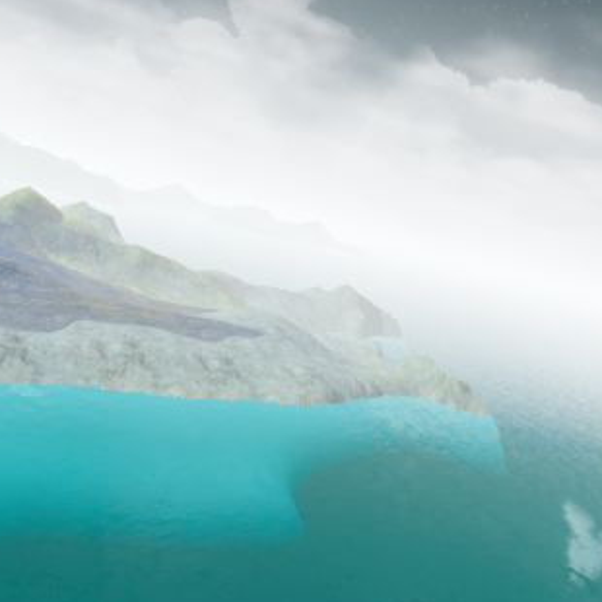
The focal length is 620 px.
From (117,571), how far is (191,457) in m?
7.51

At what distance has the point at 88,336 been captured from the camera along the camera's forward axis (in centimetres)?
5027

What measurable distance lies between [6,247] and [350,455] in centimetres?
4162

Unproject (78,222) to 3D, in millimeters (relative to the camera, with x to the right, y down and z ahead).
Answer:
(-25646, -9851, 79027)

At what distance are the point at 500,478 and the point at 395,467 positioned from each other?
33.1 feet

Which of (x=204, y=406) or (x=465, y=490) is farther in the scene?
(x=465, y=490)

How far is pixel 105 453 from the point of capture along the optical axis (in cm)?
4086

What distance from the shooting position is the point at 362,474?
56.7m

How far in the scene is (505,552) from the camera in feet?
176

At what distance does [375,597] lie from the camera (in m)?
45.5

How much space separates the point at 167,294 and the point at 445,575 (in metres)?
42.8

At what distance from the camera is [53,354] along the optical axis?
4788 centimetres

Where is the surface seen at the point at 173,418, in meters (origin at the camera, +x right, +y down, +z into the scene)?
(-8.28, 7.85, 46.56)

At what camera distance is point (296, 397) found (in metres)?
53.3

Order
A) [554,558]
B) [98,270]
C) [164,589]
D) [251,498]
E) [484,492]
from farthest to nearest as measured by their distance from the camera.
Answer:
[98,270] > [484,492] > [554,558] > [251,498] > [164,589]

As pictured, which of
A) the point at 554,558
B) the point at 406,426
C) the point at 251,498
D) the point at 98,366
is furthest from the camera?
the point at 406,426

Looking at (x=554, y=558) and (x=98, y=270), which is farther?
(x=98, y=270)

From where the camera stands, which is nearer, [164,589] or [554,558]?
[164,589]

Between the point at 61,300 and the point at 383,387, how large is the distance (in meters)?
29.8

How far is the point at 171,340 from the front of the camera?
53.8 metres

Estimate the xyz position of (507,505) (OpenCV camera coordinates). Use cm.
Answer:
(1937, 1867, 5734)

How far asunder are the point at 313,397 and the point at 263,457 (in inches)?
415

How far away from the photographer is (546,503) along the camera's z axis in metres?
70.4
